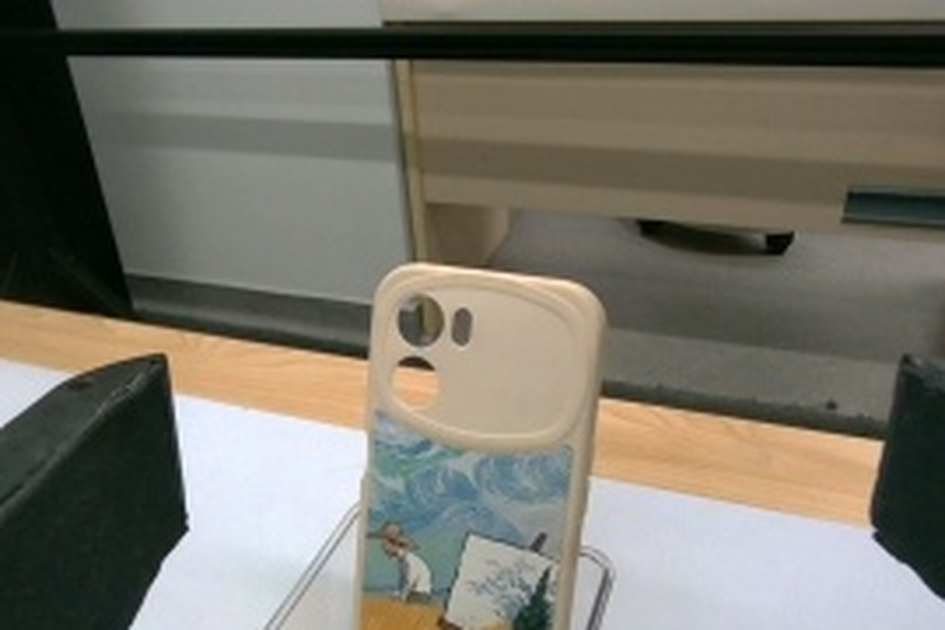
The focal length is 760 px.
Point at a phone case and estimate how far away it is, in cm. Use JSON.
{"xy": [477, 512], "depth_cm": 26.0}
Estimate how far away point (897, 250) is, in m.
1.957
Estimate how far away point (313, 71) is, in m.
1.482
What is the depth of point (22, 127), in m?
1.463
